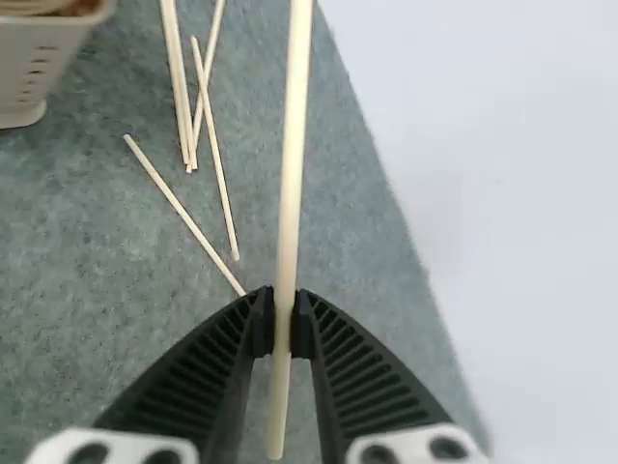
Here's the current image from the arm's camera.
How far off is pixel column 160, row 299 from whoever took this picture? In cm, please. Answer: 36.1 centimetres
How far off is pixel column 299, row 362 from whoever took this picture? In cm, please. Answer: 45.3 centimetres
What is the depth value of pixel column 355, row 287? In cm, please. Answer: 52.6 centimetres
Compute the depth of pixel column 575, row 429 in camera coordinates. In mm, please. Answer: 562 millimetres
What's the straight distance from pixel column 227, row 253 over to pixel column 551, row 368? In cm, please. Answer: 43.6 centimetres
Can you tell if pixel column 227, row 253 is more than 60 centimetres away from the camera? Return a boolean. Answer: False
